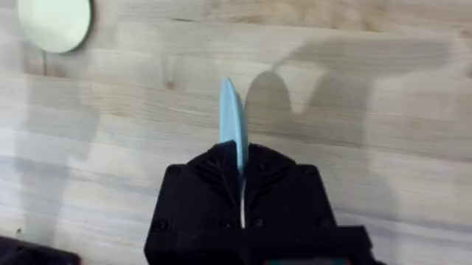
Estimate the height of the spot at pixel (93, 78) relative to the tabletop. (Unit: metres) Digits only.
0.000
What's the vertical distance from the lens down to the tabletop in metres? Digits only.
0.344
